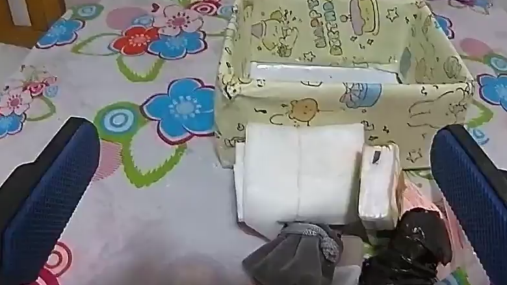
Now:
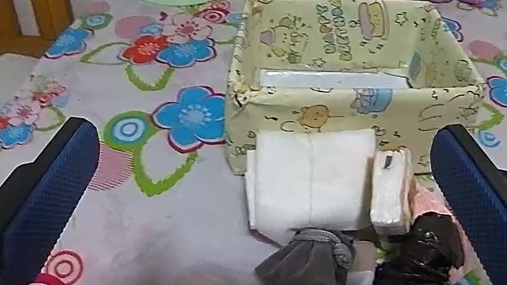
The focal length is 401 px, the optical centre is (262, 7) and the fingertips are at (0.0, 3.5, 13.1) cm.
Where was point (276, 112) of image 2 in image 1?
[266, 105]
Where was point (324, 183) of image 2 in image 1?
[312, 177]
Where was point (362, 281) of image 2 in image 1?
[349, 275]
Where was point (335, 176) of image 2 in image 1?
[324, 170]
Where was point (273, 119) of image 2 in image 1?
[263, 111]
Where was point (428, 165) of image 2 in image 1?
[419, 162]
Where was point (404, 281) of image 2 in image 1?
[391, 276]
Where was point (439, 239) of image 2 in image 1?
[426, 234]
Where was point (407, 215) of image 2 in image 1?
[395, 211]
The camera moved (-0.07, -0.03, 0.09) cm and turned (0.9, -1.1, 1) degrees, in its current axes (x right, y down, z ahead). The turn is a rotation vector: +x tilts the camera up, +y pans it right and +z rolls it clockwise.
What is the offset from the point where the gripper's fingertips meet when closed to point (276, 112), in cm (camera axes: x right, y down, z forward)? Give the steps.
Same point in image 1: (266, 105)
Lens distortion: small
Corrected for the turn = (266, 105) rotated by (-0.9, 1.1, -1) degrees = (276, 112)
Disparity in x = 276 − 276 = 0 px, too small to triangulate
Depth ≈ 27.0 cm
Right of the camera ≈ 0.9 cm
Down from the camera ≈ 7.3 cm
Offset = (right, down, depth) − fingertips = (0.9, 7.3, 27.0) − (0.0, 3.5, 13.1) = (0.9, 3.8, 13.9) cm
Between the fingers? no
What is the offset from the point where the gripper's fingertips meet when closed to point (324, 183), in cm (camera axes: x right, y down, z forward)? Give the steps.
Same point in image 1: (312, 177)
Lens distortion: too large to triangulate
Depth ≈ 24.1 cm
Right of the camera ≈ 4.0 cm
Down from the camera ≈ 11.5 cm
Offset = (right, down, depth) − fingertips = (4.0, 11.5, 24.1) − (0.0, 3.5, 13.1) = (4.0, 8.0, 11.0) cm
Between the fingers? no
